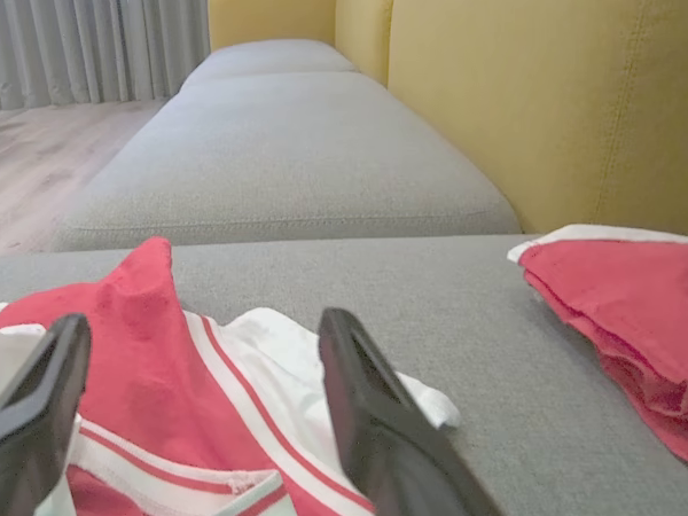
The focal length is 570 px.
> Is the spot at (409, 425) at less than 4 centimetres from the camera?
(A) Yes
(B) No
(B) No
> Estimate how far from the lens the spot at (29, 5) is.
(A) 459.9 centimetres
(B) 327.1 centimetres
(B) 327.1 centimetres
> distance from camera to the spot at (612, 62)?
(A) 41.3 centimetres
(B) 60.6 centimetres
(B) 60.6 centimetres
